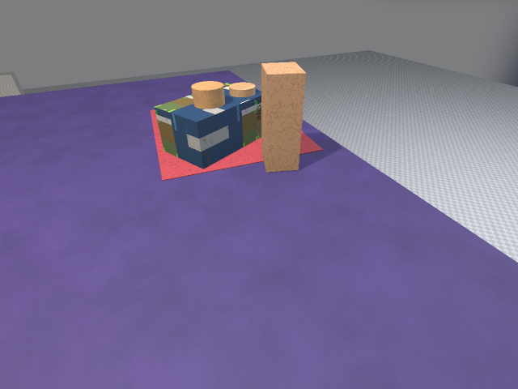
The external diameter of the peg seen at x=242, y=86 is 4.3 centimetres.
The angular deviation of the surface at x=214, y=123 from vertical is 0°.
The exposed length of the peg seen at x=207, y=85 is 2.7 centimetres.
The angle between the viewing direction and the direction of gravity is 54°.
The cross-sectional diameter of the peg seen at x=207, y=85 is 4.7 centimetres.
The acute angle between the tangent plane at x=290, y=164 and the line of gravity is 0°.
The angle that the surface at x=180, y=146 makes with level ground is 90°.
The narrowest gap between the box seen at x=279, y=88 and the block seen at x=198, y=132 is 3.9 centimetres.
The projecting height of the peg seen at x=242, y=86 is 1.2 centimetres.
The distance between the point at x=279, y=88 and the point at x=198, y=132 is 12.5 centimetres.
